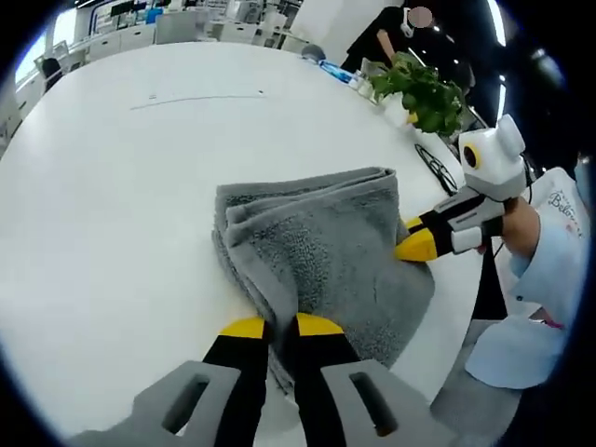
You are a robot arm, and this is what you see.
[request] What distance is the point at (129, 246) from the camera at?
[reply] Roughly 4.7 inches
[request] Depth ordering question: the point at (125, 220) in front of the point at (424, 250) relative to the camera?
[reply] Yes
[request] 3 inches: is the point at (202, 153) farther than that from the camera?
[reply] Yes
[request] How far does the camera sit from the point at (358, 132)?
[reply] Roughly 14.3 inches
